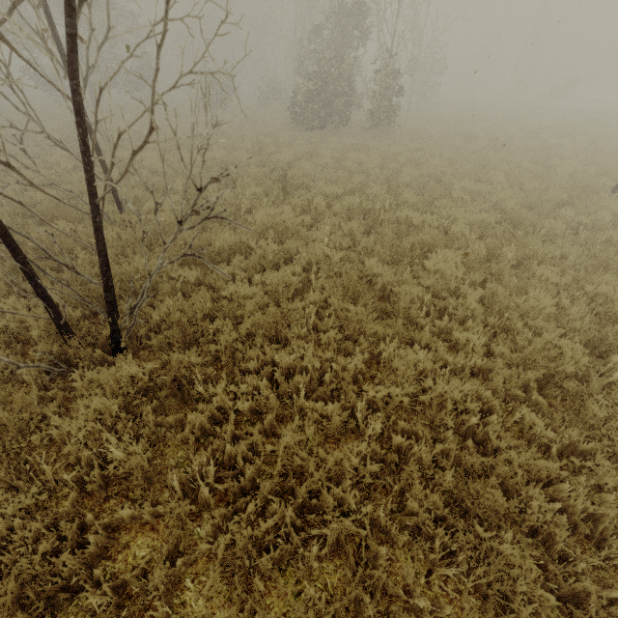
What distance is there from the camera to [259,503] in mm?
2738

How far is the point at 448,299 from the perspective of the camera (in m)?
5.17

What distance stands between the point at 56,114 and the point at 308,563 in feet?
98.3

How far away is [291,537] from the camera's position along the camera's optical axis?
247 centimetres

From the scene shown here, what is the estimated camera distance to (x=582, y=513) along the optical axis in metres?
2.85

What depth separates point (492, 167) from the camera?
1200cm

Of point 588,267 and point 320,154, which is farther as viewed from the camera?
point 320,154

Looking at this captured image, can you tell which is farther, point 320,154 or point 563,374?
point 320,154

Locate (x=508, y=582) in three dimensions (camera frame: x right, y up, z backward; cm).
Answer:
(147, -202, -228)

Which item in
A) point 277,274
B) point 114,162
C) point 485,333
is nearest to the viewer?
point 114,162

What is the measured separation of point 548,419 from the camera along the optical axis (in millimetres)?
3443

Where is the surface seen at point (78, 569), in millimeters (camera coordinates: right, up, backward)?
(-1798, -2031, -2412)

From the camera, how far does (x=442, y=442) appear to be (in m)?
3.36

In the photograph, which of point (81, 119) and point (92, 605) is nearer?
point (92, 605)

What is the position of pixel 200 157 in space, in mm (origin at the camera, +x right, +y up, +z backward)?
(-4265, 5934, -12133)

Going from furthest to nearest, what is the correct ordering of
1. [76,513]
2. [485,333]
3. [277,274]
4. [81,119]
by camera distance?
[277,274], [485,333], [81,119], [76,513]

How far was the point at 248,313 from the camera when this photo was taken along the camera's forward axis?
458 cm
